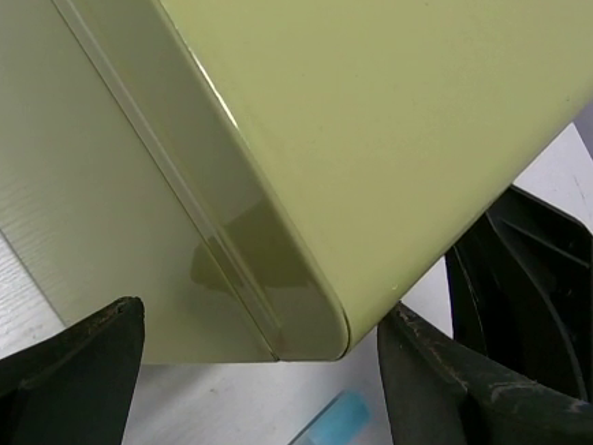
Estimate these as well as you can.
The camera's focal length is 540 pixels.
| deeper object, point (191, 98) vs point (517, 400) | Point (191, 98). |
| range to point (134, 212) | 13.9 cm. |
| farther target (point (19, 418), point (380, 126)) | Point (380, 126). |
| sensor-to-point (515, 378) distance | 9.0 cm. |
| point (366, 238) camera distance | 11.0 cm. |
